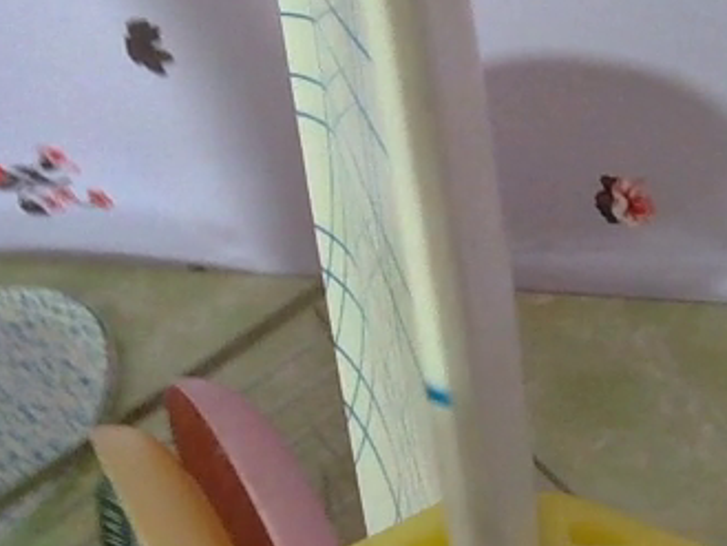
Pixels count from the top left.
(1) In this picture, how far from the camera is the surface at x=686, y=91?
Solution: 45.0 centimeters
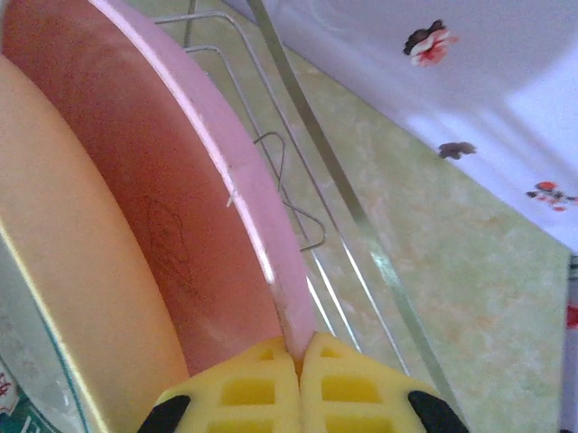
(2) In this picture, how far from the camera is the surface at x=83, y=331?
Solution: 6.7 centimeters
